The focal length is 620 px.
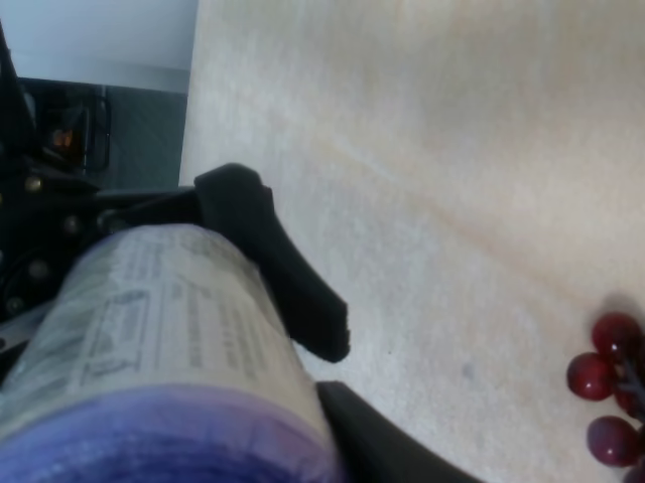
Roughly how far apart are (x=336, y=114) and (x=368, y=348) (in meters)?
0.142

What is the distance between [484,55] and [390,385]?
0.180 m

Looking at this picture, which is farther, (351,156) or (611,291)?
(351,156)

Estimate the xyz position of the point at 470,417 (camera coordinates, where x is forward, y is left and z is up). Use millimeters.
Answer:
(300, -69, -79)

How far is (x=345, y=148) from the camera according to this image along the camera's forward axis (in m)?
0.369

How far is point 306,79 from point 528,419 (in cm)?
24.4

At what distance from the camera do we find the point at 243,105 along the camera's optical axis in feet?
1.533

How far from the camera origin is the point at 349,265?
37.2 cm

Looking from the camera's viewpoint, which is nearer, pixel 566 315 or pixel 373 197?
pixel 566 315

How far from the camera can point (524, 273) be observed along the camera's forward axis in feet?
0.893

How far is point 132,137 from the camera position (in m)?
2.005

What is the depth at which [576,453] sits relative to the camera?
0.254 metres

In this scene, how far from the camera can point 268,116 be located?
17.27 inches

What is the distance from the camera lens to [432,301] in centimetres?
31.7

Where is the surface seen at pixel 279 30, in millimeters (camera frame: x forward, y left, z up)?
(419, 33, 151)

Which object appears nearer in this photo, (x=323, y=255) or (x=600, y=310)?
(x=600, y=310)

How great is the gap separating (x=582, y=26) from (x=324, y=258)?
0.662 feet
